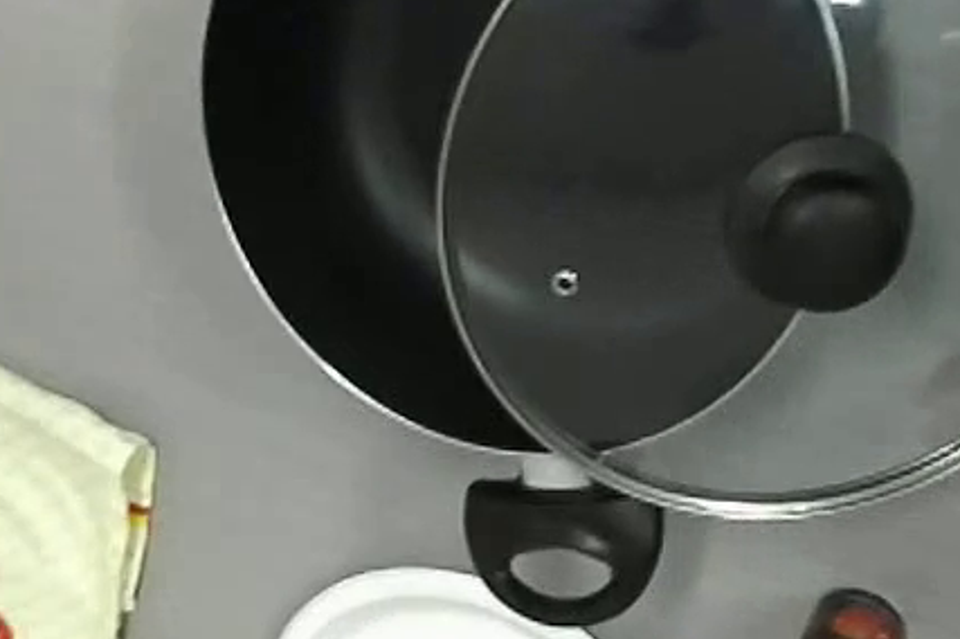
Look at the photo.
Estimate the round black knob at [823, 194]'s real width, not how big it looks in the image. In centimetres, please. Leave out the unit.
5.7
